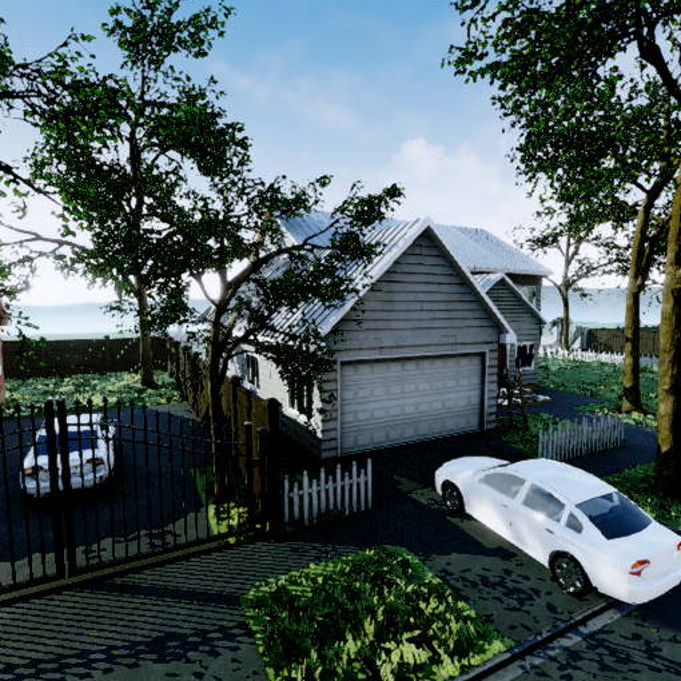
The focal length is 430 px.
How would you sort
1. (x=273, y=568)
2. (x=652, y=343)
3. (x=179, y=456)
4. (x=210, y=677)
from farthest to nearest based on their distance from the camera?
(x=652, y=343)
(x=179, y=456)
(x=273, y=568)
(x=210, y=677)

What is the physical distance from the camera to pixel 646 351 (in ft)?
132

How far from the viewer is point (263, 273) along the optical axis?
2283 centimetres

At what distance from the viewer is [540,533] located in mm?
6989

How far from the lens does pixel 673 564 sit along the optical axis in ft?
20.3

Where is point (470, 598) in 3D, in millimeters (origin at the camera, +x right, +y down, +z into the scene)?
(2021, 3993, 6434)

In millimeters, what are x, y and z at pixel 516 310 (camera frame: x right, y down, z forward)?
(8538, -1417, 20444)

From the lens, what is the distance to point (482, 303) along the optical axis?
12.7 m

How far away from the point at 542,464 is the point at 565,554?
182 centimetres

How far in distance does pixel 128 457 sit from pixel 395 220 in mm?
19878

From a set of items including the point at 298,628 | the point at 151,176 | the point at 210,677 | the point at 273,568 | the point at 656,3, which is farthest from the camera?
the point at 151,176

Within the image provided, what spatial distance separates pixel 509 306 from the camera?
20226 millimetres

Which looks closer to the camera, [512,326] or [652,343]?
[512,326]

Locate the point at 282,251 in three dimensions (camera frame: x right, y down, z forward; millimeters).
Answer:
(-1295, -2001, 9813)

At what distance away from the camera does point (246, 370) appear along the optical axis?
679 inches

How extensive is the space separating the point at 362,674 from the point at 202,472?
23.6 ft

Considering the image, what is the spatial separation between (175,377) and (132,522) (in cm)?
1620

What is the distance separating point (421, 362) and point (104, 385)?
18328 mm

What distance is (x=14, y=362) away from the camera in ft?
82.7

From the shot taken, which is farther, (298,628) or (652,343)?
(652,343)

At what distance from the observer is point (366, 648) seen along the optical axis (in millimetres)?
5457

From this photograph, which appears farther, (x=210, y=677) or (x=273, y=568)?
(x=273, y=568)

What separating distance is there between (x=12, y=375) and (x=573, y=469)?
2902 centimetres
